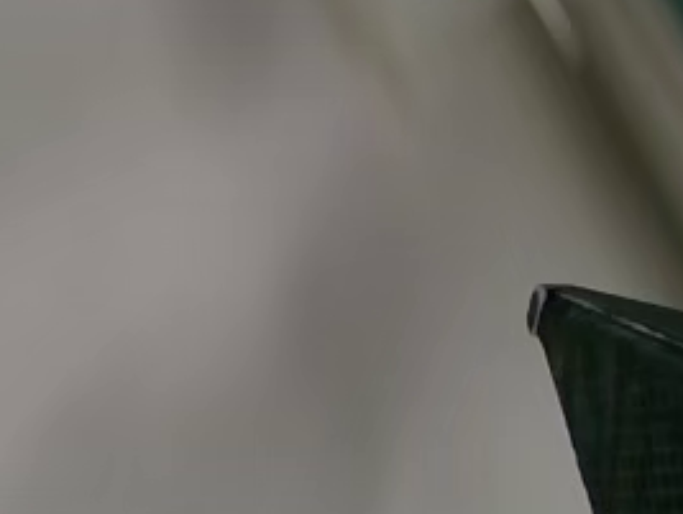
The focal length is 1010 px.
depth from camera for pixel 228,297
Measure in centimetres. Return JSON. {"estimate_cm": 19}
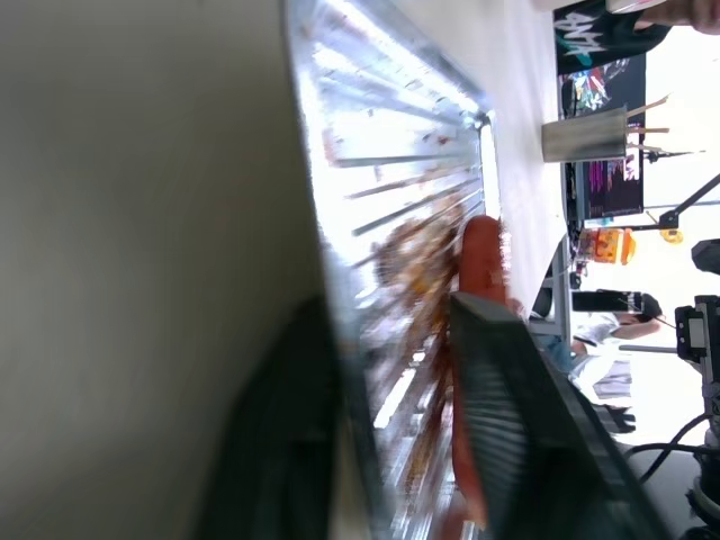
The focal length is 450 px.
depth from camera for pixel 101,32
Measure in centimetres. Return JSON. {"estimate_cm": 6}
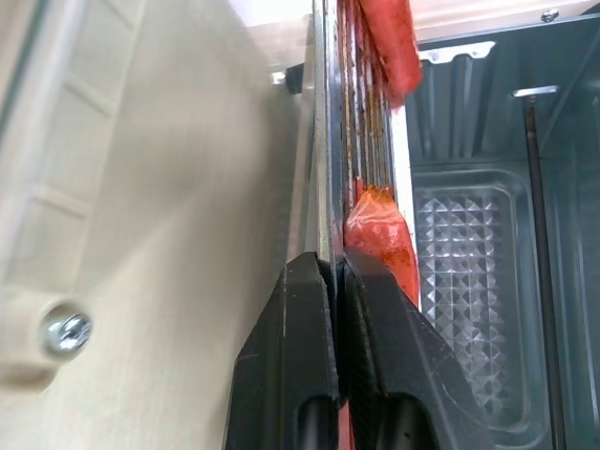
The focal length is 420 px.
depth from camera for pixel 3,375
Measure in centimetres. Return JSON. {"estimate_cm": 11}
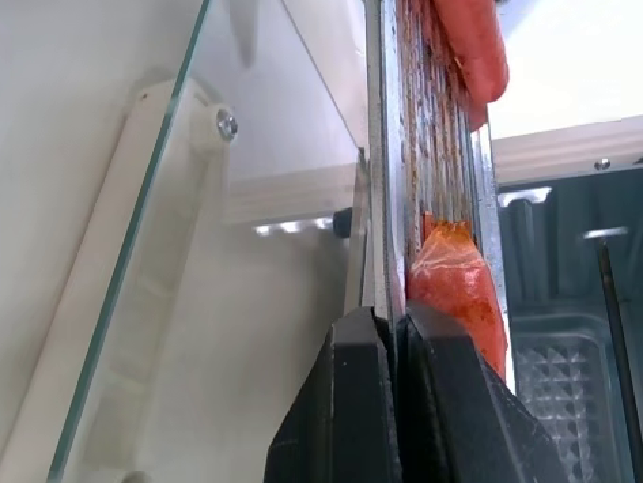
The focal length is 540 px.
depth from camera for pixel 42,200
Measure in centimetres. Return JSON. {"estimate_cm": 16}
